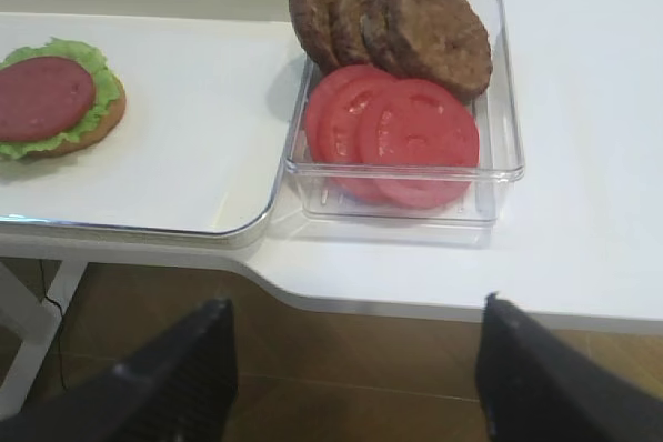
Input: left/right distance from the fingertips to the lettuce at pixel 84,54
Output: 20.0 cm left.
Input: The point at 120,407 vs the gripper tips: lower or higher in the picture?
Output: Lower.
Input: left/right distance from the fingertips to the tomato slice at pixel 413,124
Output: 3.6 cm right.
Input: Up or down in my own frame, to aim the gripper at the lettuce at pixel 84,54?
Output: Up.
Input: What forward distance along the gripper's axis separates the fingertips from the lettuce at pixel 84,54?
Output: 32.1 cm.
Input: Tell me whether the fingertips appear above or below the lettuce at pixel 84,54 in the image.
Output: Below.
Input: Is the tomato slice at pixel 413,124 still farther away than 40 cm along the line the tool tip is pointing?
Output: No.
